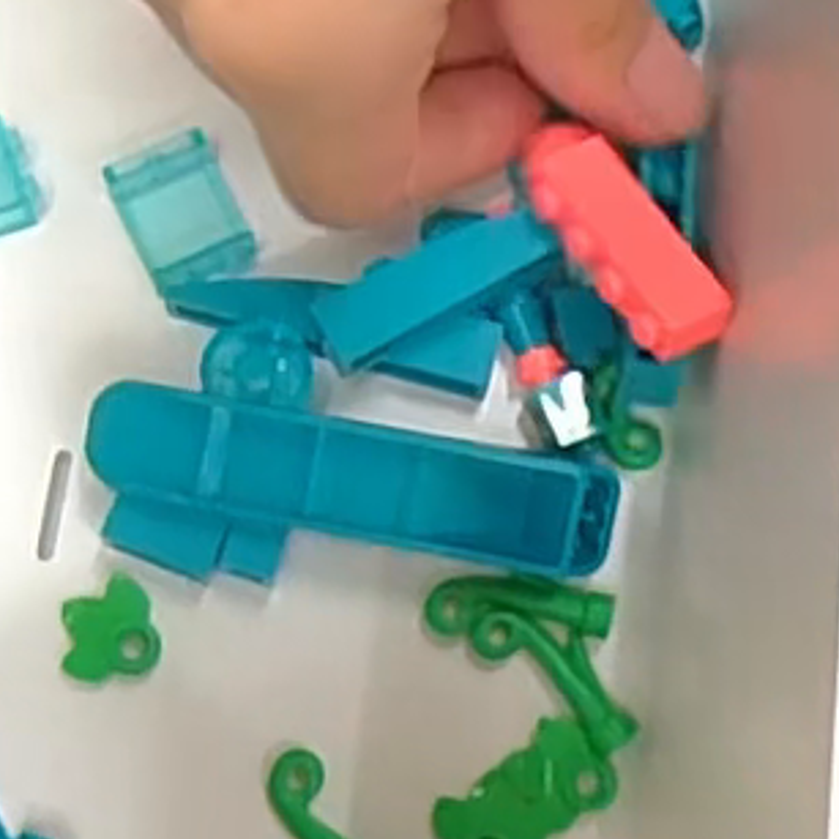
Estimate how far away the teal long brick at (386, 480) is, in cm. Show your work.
Edges: (86, 460), (606, 553)
Real span ≈ 7.2 cm
Span in the image = √((606 − 86)² + (553 − 460)²) = 528 px
Focal length ≈ 1590 px
Distance = focal length × real span ÷ span in the image = 1590 × 7.2 ÷ 528 = 21.7 cm
